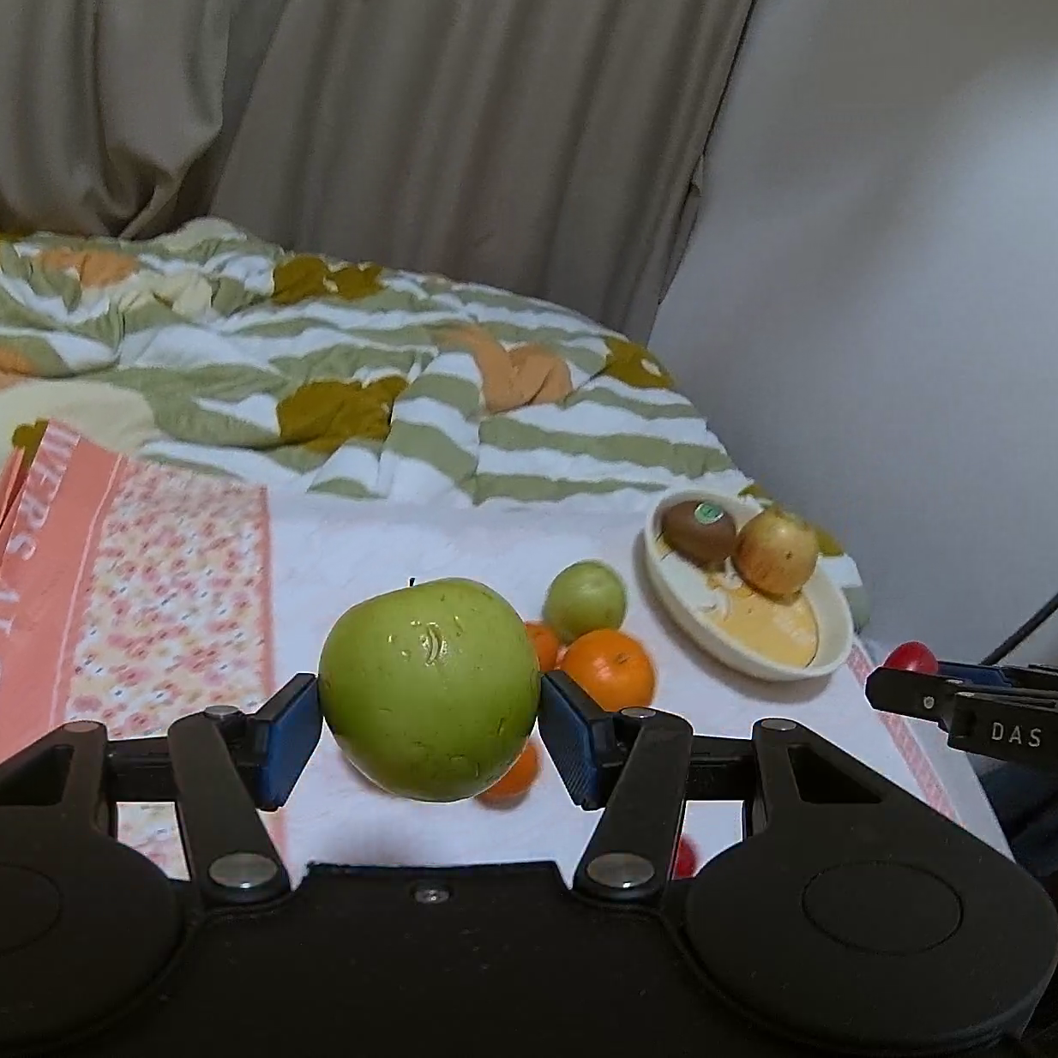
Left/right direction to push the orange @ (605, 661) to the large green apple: left.
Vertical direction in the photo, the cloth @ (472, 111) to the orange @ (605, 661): down.
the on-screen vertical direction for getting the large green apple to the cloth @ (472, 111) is up
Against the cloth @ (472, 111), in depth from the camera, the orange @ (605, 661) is closer.
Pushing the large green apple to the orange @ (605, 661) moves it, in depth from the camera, farther
